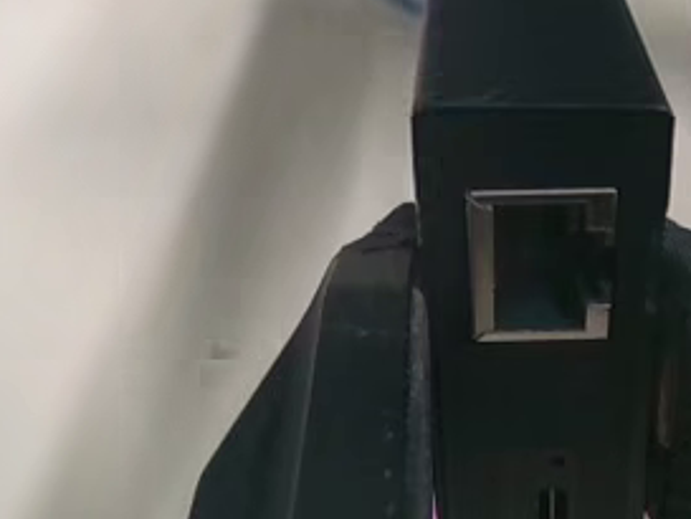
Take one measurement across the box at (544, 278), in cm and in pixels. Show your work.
Actual size ≈ 1.8 cm
Opposite edges: (421, 278), (654, 278)
Apparent size = 654 - 421 = 233 px
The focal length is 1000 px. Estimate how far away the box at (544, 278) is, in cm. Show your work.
Distance = focal length * actual size / apparent size = 1000 * 1.8 / 233 = 7.7 cm
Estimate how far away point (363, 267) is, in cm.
7.9
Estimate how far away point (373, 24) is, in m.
0.349
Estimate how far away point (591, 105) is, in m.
0.074
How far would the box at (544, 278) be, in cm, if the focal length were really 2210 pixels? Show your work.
Distance = focal length * actual size / apparent size = 2210 * 1.8 / 233 = 17.1 cm
